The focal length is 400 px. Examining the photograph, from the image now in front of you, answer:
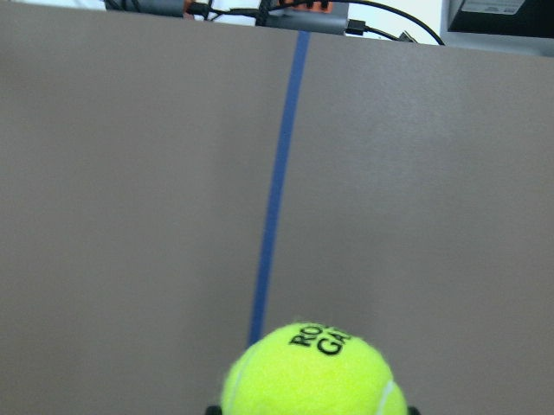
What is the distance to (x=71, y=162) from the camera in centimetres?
34.1

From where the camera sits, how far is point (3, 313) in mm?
330

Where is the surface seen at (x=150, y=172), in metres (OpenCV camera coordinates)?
(-0.105, -0.028, 0.331)

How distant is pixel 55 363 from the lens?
0.319 metres

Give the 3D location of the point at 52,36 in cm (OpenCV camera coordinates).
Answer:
(-20.3, -15.3, 35.9)

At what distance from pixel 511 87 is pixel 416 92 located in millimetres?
70

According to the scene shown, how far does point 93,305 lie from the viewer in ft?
1.054

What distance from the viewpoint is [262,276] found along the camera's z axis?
0.307 m

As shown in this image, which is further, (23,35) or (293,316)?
(23,35)

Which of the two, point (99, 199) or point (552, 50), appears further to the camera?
point (552, 50)

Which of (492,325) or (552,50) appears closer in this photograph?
(492,325)

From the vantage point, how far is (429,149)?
0.305m

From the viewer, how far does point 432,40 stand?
418mm

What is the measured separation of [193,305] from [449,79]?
26.6 cm

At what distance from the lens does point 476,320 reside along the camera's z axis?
28.4 cm

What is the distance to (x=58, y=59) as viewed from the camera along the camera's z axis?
0.355 meters

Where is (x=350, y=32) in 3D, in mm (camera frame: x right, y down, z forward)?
(76, -180, 414)

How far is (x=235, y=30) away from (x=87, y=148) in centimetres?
16.1

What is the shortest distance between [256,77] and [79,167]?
0.553 ft

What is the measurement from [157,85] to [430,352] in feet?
0.989

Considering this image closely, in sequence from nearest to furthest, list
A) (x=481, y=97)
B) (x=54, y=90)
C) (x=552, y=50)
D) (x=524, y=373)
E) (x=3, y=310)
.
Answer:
(x=524, y=373)
(x=481, y=97)
(x=3, y=310)
(x=54, y=90)
(x=552, y=50)

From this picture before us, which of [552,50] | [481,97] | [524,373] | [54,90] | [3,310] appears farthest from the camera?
[552,50]

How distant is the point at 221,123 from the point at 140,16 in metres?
0.125
